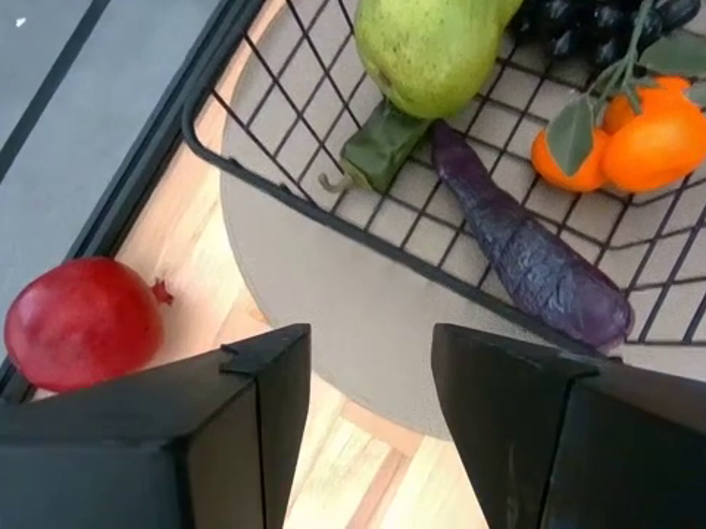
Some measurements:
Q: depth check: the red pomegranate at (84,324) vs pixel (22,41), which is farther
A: pixel (22,41)
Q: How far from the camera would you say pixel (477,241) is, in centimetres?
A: approx. 29.9 centimetres
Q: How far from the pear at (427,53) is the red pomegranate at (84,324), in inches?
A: approx. 8.8 inches
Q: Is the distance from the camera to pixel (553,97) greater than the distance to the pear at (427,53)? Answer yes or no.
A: yes
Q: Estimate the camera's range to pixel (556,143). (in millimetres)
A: approx. 266 millimetres
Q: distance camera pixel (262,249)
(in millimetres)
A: approx. 320 millimetres
